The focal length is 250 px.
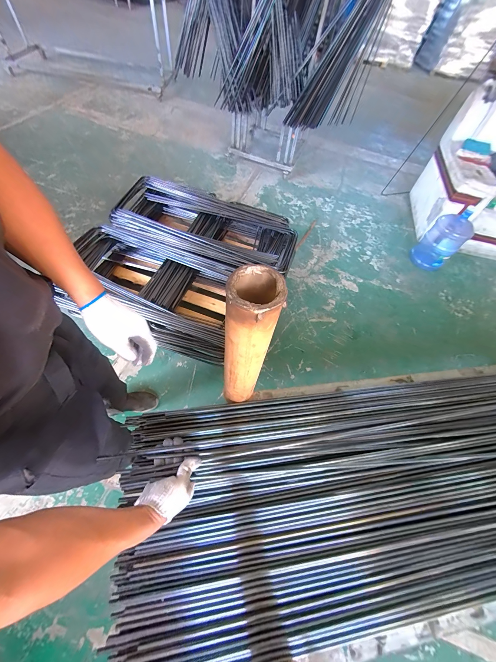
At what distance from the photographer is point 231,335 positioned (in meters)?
0.43

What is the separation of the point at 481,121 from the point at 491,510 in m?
2.39

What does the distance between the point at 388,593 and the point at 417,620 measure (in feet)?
0.22

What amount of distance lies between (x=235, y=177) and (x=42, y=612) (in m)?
2.90

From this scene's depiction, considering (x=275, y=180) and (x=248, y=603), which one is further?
(x=275, y=180)

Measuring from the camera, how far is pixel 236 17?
5.545 ft

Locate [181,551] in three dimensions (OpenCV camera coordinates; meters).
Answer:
(-0.155, 0.510, 0.576)

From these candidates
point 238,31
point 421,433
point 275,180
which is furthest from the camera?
point 275,180

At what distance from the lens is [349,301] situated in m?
1.68

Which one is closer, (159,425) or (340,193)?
(159,425)

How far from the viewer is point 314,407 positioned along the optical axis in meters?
0.75

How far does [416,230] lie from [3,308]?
2.44 m

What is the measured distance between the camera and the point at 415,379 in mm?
867

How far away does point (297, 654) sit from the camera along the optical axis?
51.2cm

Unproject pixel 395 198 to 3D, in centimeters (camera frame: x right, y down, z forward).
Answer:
(131.1, -117.6, 221.6)

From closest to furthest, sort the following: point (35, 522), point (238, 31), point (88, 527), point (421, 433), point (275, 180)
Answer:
1. point (35, 522)
2. point (88, 527)
3. point (421, 433)
4. point (238, 31)
5. point (275, 180)

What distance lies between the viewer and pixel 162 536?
0.58 metres

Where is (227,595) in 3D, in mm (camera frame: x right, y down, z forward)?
(-45, 582, 548)

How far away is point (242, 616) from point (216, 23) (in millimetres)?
2847

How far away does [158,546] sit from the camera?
1.880ft

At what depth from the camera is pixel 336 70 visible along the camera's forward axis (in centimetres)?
188.9

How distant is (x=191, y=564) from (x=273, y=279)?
25.94 inches

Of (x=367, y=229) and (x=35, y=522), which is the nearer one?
(x=35, y=522)
